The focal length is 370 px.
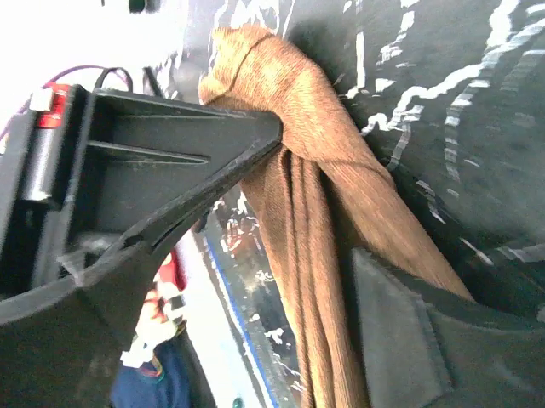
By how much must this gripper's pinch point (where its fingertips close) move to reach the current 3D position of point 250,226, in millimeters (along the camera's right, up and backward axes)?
(-6, 3, -120)

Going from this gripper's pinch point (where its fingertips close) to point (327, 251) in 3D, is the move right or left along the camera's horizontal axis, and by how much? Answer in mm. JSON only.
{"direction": "right", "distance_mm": 32}

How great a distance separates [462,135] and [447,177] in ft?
0.044

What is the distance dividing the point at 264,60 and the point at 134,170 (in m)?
0.072

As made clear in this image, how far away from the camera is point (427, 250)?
114mm

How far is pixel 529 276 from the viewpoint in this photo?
3.77 inches

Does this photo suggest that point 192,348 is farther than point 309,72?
Yes

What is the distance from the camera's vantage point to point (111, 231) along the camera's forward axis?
0.148 metres

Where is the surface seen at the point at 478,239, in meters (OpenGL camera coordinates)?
(0.059, -0.010, -0.106)

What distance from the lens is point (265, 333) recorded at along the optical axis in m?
0.314

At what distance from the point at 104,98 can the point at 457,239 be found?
0.146 meters

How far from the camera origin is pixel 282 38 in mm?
165

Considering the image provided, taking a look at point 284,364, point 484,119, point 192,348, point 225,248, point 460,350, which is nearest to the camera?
point 460,350

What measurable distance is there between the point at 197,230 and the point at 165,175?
0.286 meters

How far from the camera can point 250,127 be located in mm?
160

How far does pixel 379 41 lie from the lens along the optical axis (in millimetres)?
117

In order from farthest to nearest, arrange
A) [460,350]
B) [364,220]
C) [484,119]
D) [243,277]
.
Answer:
[243,277] → [364,220] → [484,119] → [460,350]

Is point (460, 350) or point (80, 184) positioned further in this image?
point (80, 184)

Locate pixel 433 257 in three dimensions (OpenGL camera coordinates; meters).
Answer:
(0.049, -0.016, -0.113)

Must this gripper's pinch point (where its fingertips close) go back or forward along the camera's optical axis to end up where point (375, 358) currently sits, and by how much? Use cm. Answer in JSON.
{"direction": "back", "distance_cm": 2.9}

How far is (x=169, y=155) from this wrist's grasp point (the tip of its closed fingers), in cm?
5.2

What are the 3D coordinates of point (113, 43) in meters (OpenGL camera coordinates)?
(-0.261, 0.264, -0.601)

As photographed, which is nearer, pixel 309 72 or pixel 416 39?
pixel 416 39

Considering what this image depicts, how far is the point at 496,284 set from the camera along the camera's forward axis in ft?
0.343

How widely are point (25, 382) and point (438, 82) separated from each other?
0.401 ft

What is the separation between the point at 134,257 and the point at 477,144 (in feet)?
0.388

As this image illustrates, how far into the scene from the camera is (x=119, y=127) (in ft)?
0.539
